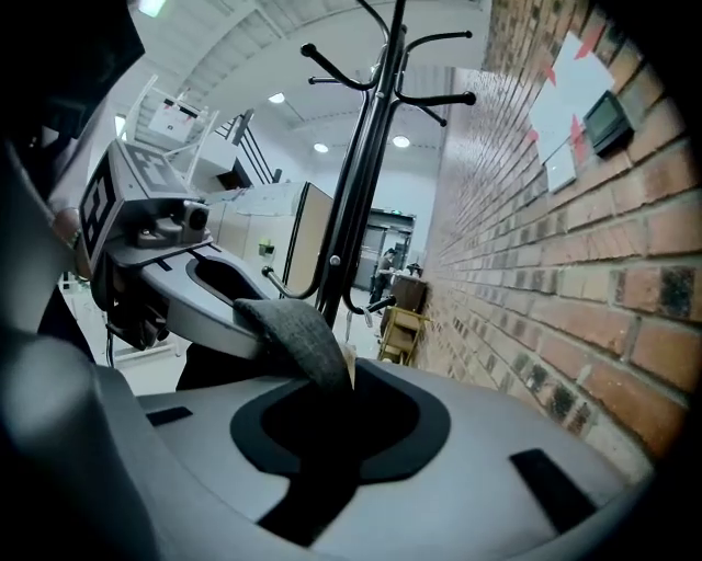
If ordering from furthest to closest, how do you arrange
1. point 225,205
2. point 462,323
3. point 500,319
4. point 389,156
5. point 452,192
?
1. point 389,156
2. point 225,205
3. point 452,192
4. point 462,323
5. point 500,319

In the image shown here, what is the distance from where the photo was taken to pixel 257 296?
0.137m

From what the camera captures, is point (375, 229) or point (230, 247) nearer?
point (230, 247)

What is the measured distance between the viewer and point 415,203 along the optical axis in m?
4.198

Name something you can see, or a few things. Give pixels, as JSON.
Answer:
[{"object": "strap", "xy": [297, 334]}]

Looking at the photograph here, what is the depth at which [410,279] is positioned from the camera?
185.1 centimetres

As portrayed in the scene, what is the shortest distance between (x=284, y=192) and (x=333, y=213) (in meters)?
1.700

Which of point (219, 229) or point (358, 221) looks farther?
point (219, 229)

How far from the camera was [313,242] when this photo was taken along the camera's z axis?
180.4 cm

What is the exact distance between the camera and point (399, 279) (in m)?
1.880

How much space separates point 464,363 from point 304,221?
1663 millimetres

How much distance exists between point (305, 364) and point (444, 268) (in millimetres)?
1466

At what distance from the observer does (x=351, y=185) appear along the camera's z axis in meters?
0.177

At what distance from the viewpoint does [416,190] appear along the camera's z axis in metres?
4.150

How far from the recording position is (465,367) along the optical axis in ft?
1.532

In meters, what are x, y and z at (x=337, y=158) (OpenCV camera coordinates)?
(-0.321, -3.331, 3.941)

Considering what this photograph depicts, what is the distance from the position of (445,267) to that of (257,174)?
12.716ft

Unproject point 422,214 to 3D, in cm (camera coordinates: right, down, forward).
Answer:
(202.6, -180.2, 415.7)
